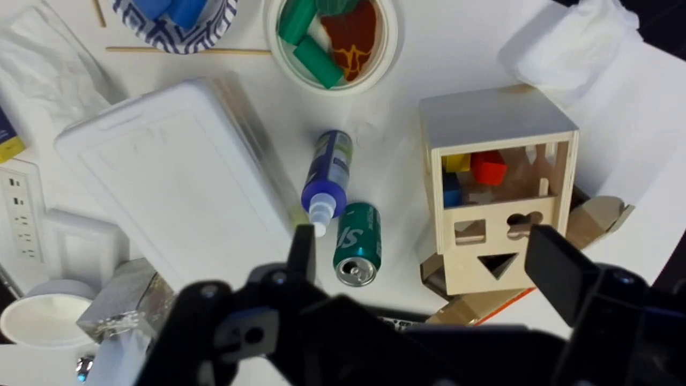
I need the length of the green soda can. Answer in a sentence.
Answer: Measured end to end, the green soda can is approximately 12.6 cm.
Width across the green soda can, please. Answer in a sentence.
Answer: From the image, the width of the green soda can is estimated at 6.1 cm.
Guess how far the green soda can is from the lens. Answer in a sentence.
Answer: The green soda can is at a depth of 50.4 cm.
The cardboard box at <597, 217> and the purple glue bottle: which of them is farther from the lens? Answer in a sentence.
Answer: Of the cardboard box at <597, 217> and the purple glue bottle, the one with the larger depth is the cardboard box.
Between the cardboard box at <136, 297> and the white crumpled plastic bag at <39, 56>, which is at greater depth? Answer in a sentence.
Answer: For the cardboard box at <136, 297> versus the white crumpled plastic bag at <39, 56>, the deeper object is the cardboard box.
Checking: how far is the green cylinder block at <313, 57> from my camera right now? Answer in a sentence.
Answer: The camera is separated from the green cylinder block at <313, 57> by 46.9 cm.
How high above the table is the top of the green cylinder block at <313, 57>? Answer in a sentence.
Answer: Measured up from the table, the highest point of the green cylinder block at <313, 57> is at 2.7 cm.
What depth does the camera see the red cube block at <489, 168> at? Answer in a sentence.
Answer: The red cube block at <489, 168> has a depth from the camera of 48.1 cm.
